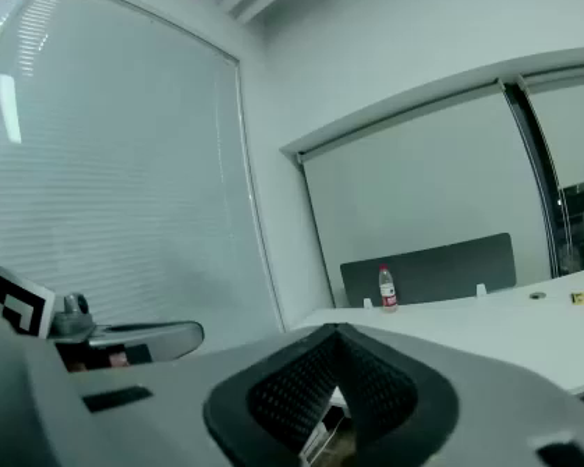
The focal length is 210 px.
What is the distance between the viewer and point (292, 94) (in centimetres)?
125.7

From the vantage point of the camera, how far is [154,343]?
0.498ft

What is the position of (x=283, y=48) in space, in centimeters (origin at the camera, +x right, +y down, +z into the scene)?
(-12.7, -139.8, 129.8)

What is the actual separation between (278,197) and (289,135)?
413mm

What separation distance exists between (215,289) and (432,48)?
5.151 ft

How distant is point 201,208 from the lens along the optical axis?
2.952 feet

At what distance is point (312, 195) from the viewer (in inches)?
54.32

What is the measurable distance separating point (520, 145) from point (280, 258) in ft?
4.62

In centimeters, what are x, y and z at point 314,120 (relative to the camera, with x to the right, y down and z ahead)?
(11.5, -67.6, 116.3)

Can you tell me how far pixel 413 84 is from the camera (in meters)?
0.80

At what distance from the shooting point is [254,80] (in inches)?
50.08

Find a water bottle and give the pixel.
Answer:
(386, 286)

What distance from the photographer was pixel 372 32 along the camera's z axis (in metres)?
0.89

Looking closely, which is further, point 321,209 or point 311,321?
point 321,209

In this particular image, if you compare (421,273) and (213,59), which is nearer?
(421,273)

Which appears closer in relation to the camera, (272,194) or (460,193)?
(460,193)

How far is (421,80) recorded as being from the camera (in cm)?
76.5

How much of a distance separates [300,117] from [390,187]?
0.71 m
